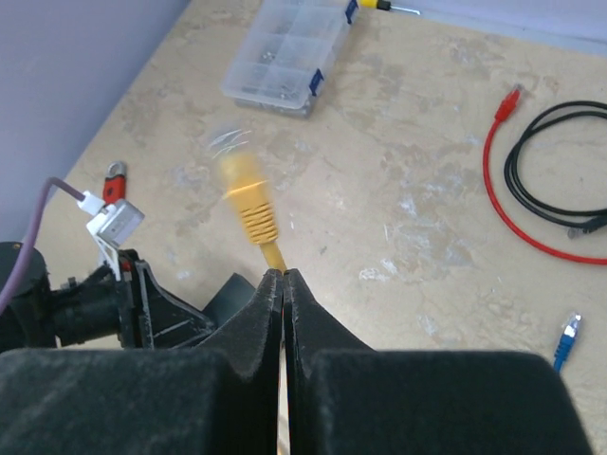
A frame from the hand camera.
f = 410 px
Estimate the distance between the camera and the point at column 561, row 141. (in centimeters) No need to be exact.
=> 44
Order the point at column 348, row 293 and the point at column 104, row 118 by distance to the camera: which is closest?
=> point at column 348, row 293
The point at column 409, row 146 vs the point at column 275, row 330: how much deeper into the scene is the first, in centimeters? No need to be exact.
=> 40
In terms of distance from the camera, does the point at column 370, row 48 exceed the point at column 104, row 161? Return a boolean.
=> False
what is distance between the point at column 370, row 48 and the point at column 104, row 118
(in centimeters) No need to be exact.
=> 49
What's the straight distance from the point at column 561, row 141 over to the point at column 348, row 293, in centimeters? No need to be exact.
=> 27
